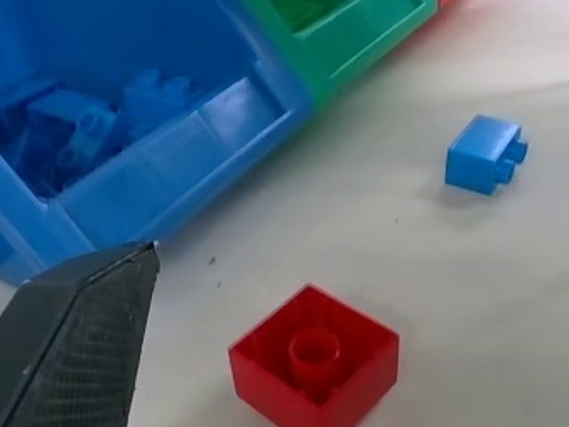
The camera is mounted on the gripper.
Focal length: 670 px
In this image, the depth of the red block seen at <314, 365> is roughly 164 mm.
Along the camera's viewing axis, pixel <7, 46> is 311 mm out.
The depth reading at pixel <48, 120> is 290 mm.
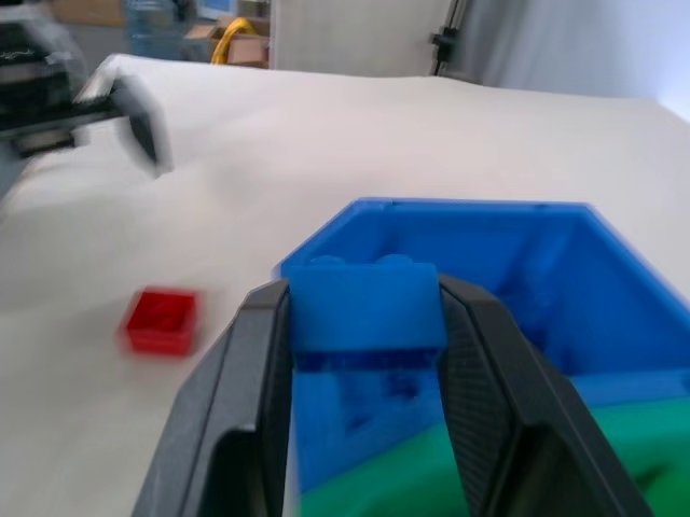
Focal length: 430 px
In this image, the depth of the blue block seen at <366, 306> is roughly 87 mm.
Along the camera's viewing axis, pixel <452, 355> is 79 mm out.
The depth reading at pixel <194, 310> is 233 mm.
